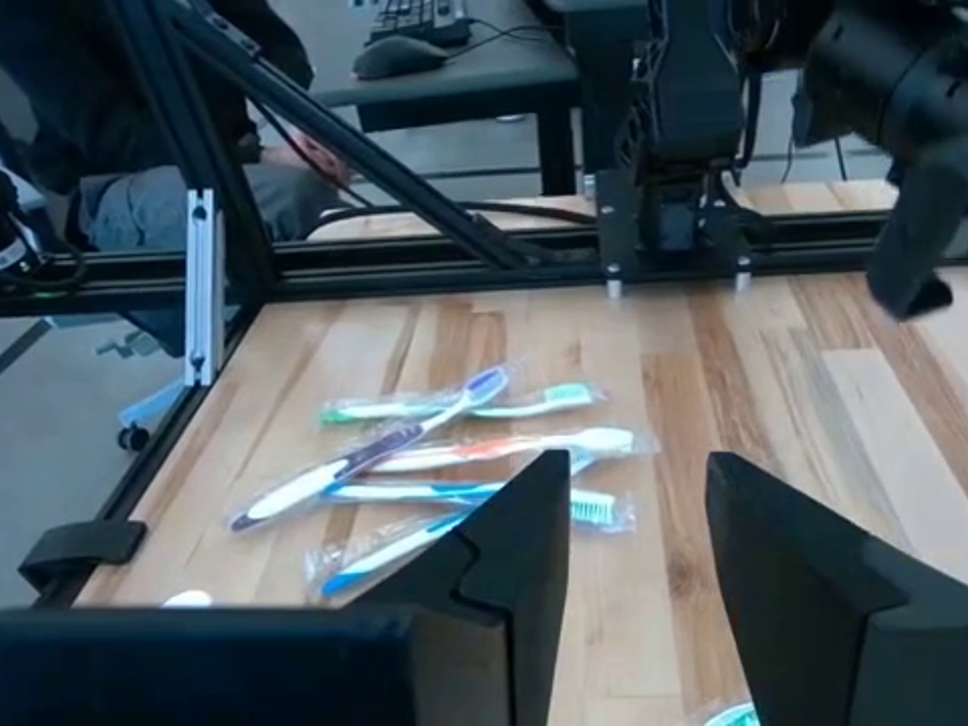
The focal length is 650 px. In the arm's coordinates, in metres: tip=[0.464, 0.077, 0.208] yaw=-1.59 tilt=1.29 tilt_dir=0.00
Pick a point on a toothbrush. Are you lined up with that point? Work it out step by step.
Toothbrush: pixel (485, 386)
Where the gripper would land if lowered straight down: below the image
Offset right in the image ~ -0.085 m
Offset up in the image ~ 0.258 m
Image right, in the arm's axes = (cos(yaw), sin(yaw)) = (cos(-1.59), sin(-1.59)) = (-0.019, -1.000)
Image up, in the arm's axes = (-sin(yaw), cos(yaw)) = (1.000, -0.019)
Move = offset right * image right + offset up * image up = -0.085 * (-0.019, -1.000) + 0.258 * (1.000, -0.019) = (0.260, 0.080) m
Target = tip + move = (0.464, 0.077) + (0.260, 0.080) = (0.724, 0.157) m
Length of the move = sqrt(0.260**2 + 0.080**2) = 0.272 m
Lined up (within 0.02 m)? 0.272 >= 0.02, so no
